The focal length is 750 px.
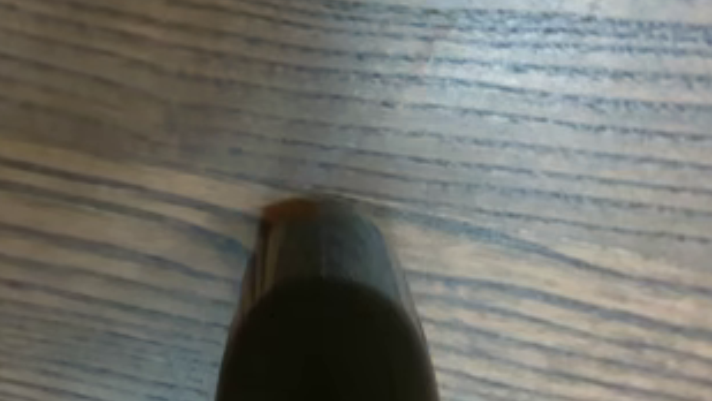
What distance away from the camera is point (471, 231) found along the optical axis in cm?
16.4

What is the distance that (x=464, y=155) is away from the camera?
0.525 feet

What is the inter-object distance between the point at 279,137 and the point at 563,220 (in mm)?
63

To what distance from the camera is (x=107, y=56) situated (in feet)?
0.499

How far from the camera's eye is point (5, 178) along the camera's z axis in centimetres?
15.7

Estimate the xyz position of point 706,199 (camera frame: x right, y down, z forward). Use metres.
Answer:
(0.075, 0.000, 0.165)

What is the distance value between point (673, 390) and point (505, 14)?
95mm

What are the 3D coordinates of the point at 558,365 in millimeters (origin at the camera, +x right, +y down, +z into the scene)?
(47, 38, 173)

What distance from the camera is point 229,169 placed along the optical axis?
15.8 cm

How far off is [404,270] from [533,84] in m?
0.047

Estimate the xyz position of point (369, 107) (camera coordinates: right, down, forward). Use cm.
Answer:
(0.3, -1.9, 15.7)

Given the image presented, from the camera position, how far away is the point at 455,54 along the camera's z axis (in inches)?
6.11

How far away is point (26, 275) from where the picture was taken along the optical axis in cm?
16.2

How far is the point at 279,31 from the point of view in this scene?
0.152 metres

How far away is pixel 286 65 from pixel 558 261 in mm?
73

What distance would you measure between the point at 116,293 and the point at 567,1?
0.372 feet

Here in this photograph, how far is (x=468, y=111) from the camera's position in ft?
0.519

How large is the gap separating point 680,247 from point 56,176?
0.136 m
